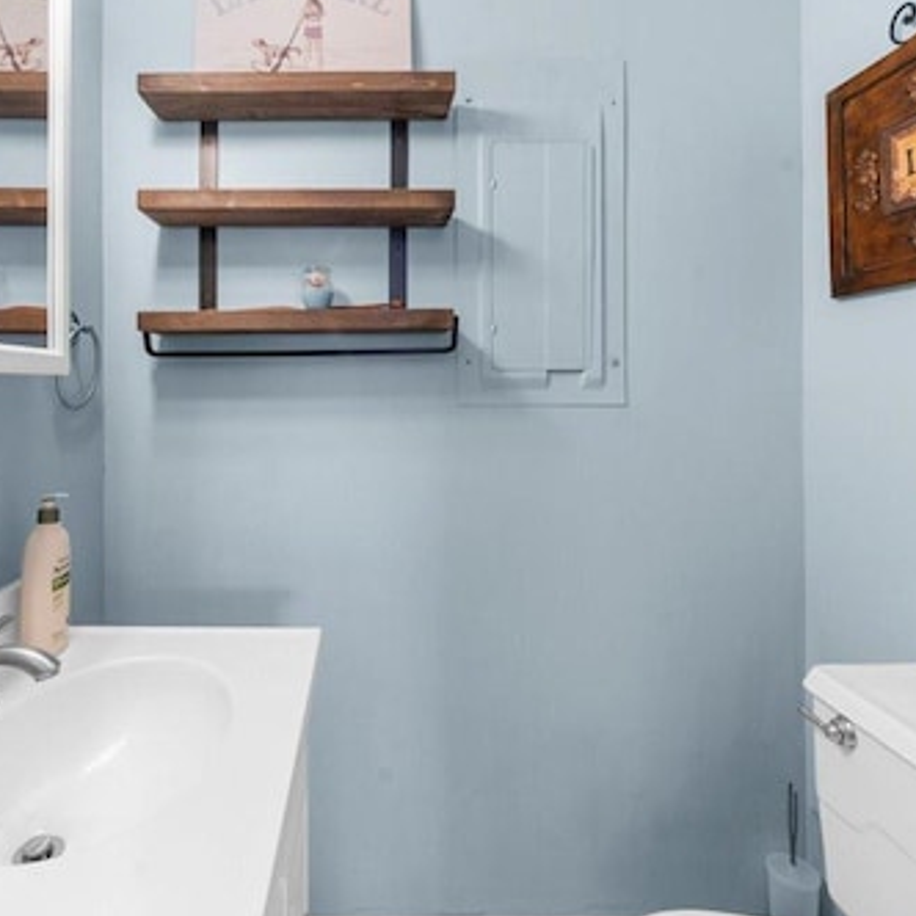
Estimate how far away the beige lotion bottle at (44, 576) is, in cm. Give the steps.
Opposite edges: (50, 494), (41, 651)
Physical span ≈ 22.8 cm
Span in pixels = sqrt((50 - 41)^2 + (651 - 494)^2) = 157 px
Focal length ≈ 670 px
Distance = focal length * physical span / span in pixels = 670 * 22.8 / 157 = 97.3 cm
